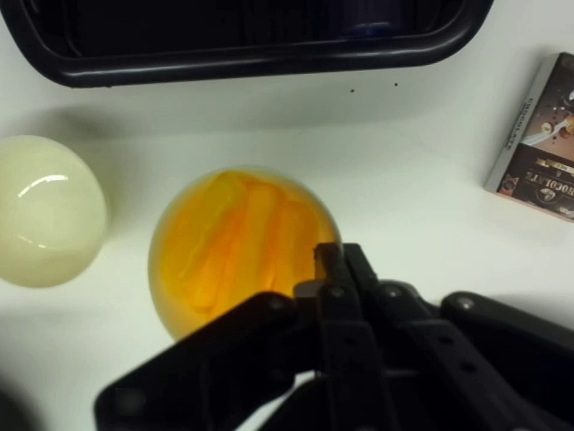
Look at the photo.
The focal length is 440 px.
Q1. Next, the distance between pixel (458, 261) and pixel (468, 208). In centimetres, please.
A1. 3.3 cm

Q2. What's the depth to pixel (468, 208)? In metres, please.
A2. 0.264 m

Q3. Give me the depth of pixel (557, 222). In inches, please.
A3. 10.5 in

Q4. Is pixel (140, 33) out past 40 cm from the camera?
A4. nope

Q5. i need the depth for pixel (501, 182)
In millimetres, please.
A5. 242 mm

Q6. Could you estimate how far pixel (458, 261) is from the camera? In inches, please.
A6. 10.6 in

